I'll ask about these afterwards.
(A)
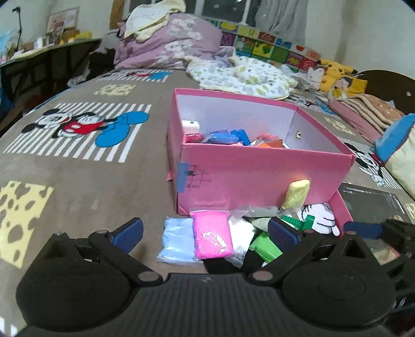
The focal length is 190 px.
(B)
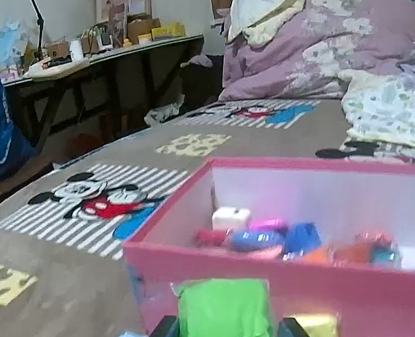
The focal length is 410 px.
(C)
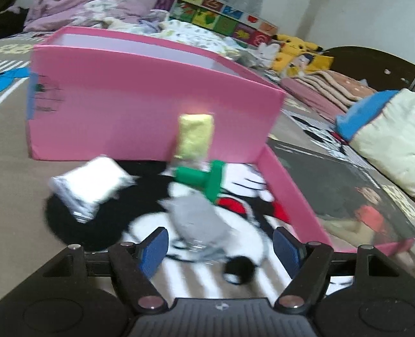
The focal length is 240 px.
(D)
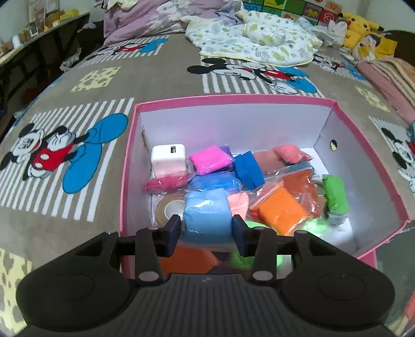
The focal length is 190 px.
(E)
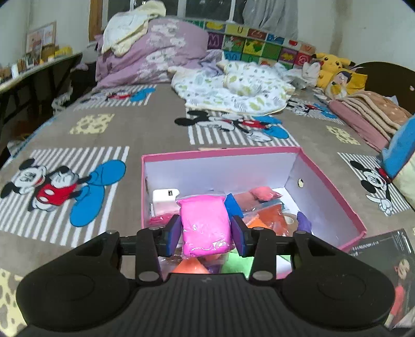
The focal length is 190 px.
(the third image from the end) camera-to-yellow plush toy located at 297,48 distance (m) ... 1.692
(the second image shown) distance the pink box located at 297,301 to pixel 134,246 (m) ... 0.143
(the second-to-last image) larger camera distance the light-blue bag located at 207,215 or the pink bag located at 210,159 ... pink bag
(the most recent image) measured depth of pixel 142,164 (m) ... 0.266
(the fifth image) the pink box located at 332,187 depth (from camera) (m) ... 0.267
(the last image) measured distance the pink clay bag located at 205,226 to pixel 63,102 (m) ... 1.672
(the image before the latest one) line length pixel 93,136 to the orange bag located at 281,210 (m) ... 0.347
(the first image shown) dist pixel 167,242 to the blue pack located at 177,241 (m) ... 0.012
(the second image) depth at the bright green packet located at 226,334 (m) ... 0.125
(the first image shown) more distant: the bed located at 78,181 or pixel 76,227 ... bed located at 78,181
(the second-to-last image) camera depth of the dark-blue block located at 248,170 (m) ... 0.230
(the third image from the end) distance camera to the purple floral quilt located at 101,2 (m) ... 0.897
